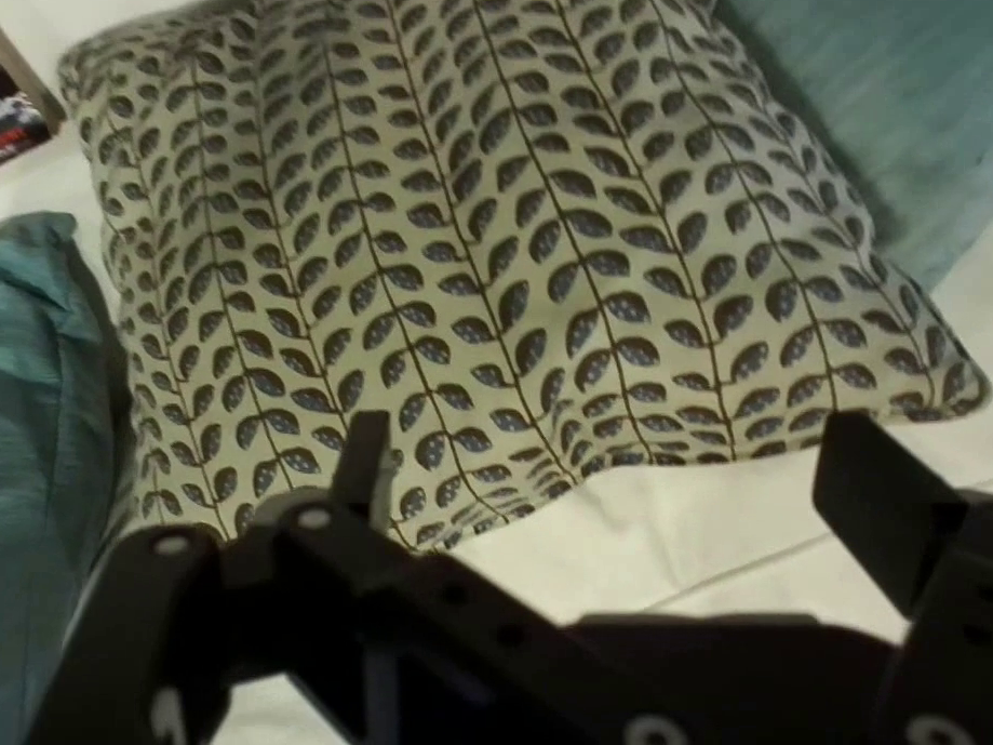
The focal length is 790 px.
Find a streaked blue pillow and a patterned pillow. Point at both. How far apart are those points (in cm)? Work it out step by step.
Streaked blue pillow: at (947, 65), depth ≈ 45.1 cm
Patterned pillow: at (485, 218), depth ≈ 36.1 cm
Difference in the image plane ≈ 28.5 cm
Depth difference = 45.1 − 36.1 = 9.0 cm
Total distance = √(difference in the image plane² + depth difference²) = √(28.5² + 9.0²) = 29.9 cm
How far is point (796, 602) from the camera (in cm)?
48.8
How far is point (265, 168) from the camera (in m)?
0.42
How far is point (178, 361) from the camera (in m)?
0.41
